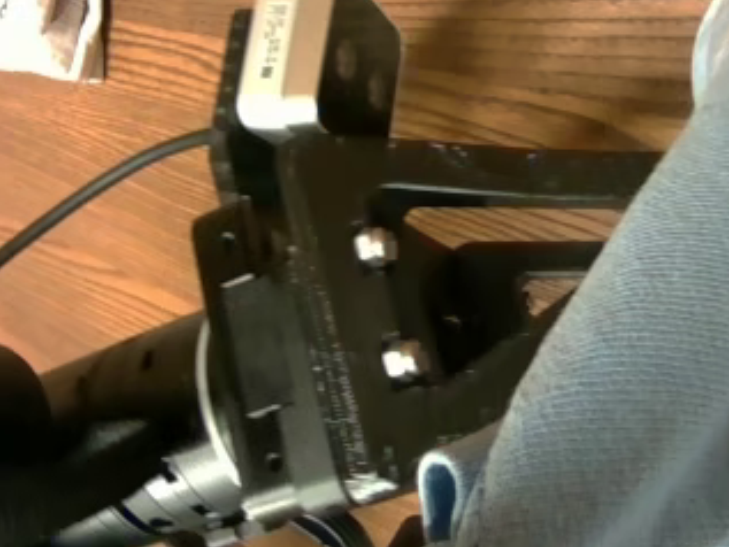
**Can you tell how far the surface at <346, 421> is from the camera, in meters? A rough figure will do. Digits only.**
0.13

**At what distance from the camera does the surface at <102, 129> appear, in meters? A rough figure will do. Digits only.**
0.47

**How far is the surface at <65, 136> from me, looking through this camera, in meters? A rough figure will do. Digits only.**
0.50

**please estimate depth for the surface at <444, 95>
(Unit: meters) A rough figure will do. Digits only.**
0.29

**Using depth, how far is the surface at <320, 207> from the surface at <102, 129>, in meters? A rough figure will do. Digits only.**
0.37

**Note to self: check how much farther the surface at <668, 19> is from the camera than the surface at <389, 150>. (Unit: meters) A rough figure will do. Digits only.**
0.08

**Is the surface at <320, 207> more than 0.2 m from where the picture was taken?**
No

